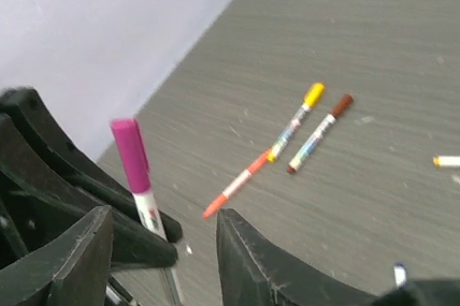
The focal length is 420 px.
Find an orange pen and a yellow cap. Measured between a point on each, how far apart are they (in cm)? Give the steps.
Orange pen: pixel (255, 166), depth ≈ 60.1 cm
Yellow cap: pixel (315, 93), depth ≈ 61.2 cm
Offset across the image ≈ 13.9 cm
Depth offset = 61.2 − 60.1 = 1.1 cm
Total distance = √(offset across the image² + depth offset²) = √(13.9² + 1.1²) = 13.9 cm
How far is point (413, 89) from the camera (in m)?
0.543
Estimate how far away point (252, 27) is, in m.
0.808
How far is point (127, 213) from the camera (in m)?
0.240
